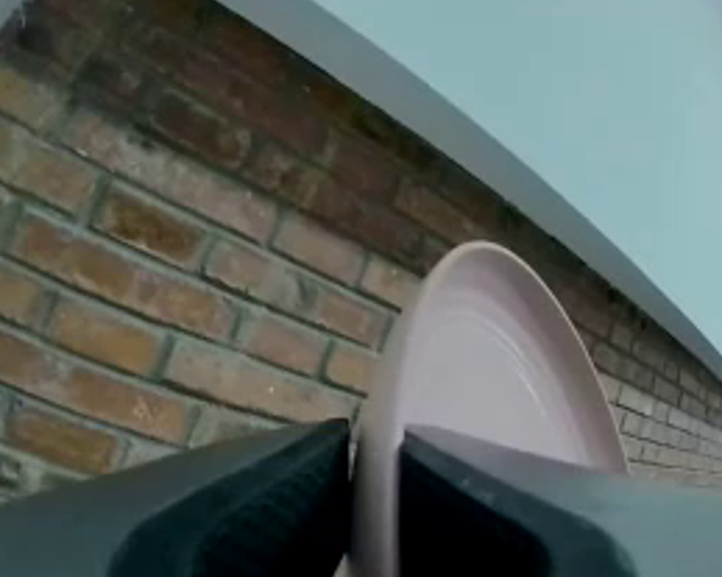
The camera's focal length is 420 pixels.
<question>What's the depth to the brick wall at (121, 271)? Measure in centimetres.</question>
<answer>The estimated depth of the brick wall at (121, 271) from the camera is 37.9 cm.</answer>
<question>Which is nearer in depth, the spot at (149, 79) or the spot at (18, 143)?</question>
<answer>Of the spot at (149, 79) and the spot at (18, 143), the camera is closer to the spot at (18, 143).</answer>
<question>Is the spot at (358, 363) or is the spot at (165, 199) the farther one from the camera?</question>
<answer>Ranking the spot at (358, 363) and the spot at (165, 199) by depth, the farther comes out as the spot at (358, 363).</answer>
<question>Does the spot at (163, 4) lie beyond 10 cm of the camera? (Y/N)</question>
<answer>Y</answer>
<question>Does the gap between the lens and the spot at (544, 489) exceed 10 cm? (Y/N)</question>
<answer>N</answer>
